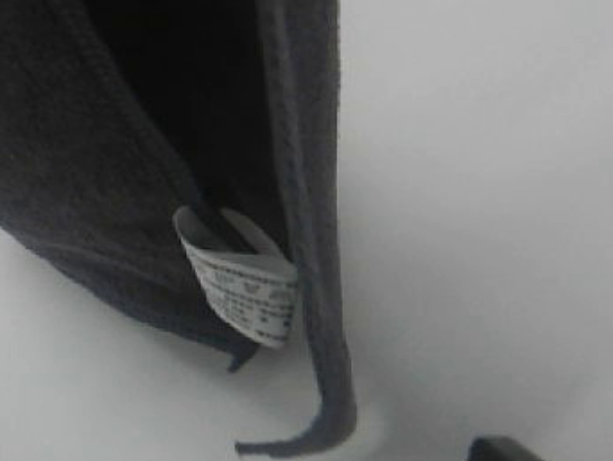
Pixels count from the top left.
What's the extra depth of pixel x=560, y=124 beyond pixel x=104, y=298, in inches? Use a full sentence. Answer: From the viewpoint, pixel x=560, y=124 is farther than pixel x=104, y=298 by approximately 1.7 inches.
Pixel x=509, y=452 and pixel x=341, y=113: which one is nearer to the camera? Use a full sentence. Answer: Comparing how far pixel x=509, y=452 and pixel x=341, y=113 are from the camera, the nearer is pixel x=509, y=452.
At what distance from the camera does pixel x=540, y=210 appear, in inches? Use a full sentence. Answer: The scene depth at pixel x=540, y=210 is 10.3 inches.
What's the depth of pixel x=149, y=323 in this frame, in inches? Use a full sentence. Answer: In camera coordinates, pixel x=149, y=323 has a depth of 9.3 inches.
